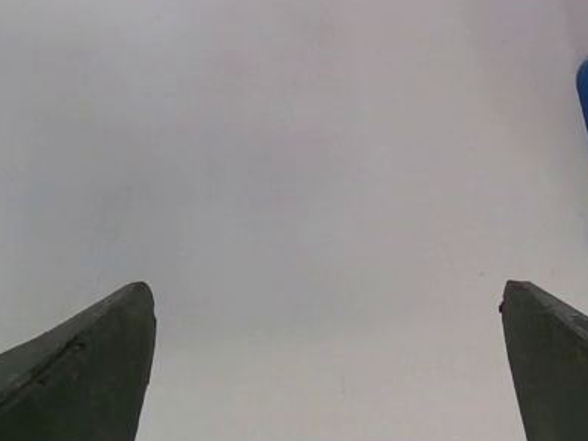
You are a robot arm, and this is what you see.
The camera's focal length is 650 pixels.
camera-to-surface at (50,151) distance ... 24.5cm.
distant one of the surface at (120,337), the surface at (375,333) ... The surface at (375,333).
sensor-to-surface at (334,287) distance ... 25.1cm.
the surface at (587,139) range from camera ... 29.6cm.
